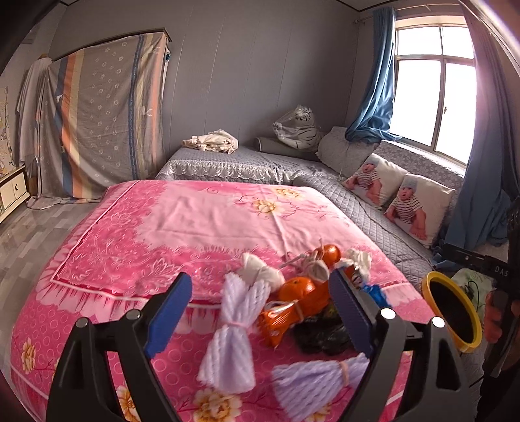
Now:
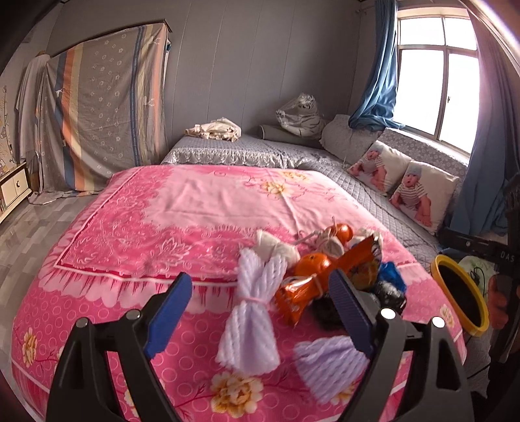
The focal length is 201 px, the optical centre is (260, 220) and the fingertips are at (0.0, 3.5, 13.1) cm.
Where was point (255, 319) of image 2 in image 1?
[234, 343]
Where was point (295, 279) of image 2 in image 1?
[277, 304]
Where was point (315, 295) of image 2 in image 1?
[295, 320]
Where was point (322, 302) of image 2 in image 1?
[303, 326]
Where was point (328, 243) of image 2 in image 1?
[313, 267]
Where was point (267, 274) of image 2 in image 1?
[250, 300]
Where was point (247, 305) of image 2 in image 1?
[228, 329]
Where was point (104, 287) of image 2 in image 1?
[98, 304]
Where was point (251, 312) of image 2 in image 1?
[232, 336]
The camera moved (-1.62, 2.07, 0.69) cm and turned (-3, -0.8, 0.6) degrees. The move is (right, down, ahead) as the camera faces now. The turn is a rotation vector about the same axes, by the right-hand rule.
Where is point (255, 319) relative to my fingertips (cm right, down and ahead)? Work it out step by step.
Same point in image 1: (234, 343)
Lens distortion: too large to triangulate
Depth by eye ≈ 16.5 cm
Right of the camera ≈ -0.5 cm
Down from the camera ≈ 8.9 cm
From the fingertips = (right, down, depth) - fingertips = (-0.5, 8.9, 16.5) - (0.0, 3.5, 13.1) = (-0.5, 5.4, 3.4) cm
Would closing now pinch that exact spot? no
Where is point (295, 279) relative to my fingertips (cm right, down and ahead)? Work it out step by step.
Same point in image 1: (277, 304)
Lens distortion: small
With the camera's turn undone = (277, 304) rotated by (3, 0.8, -0.6) degrees = (280, 292)
Disparity in x = 280 - 295 = -15 px
Pixels from centre = 280 - 260 = 20 px
Depth = (focal length * move right - pixels from centre * move ahead) / disparity = (201 * (-1.62) - 20 * 0.69) / (-15) = (-325.62 - 13.8) / (-15) = -339.42 / (-15) = 22.6 cm
Right of the camera ≈ 4.2 cm
Down from the camera ≈ 6.9 cm
From the fingertips = (right, down, depth) - fingertips = (4.2, 6.9, 22.6) - (0.0, 3.5, 13.1) = (4.2, 3.4, 9.5) cm
Would closing now pinch that exact spot? no
